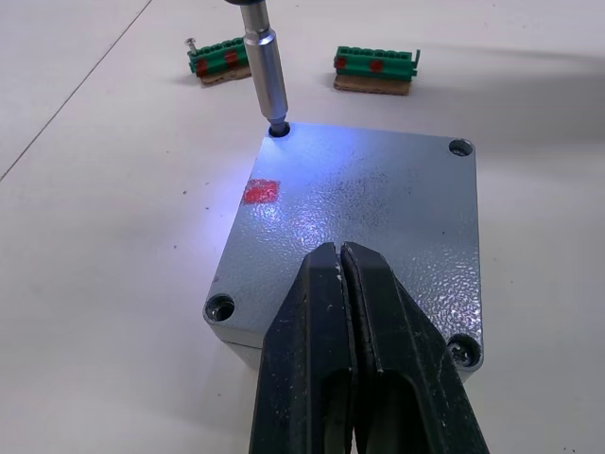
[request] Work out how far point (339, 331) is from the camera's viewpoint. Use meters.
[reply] Approx. 0.062m
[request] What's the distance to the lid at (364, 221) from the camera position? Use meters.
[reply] Approx. 0.108m
